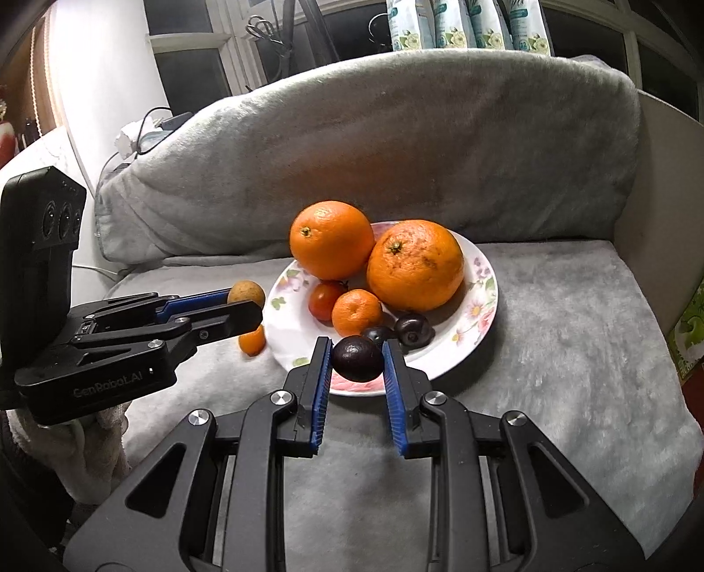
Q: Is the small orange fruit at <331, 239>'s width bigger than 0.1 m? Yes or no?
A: no
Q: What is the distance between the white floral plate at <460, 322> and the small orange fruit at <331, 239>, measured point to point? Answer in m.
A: 0.11 m
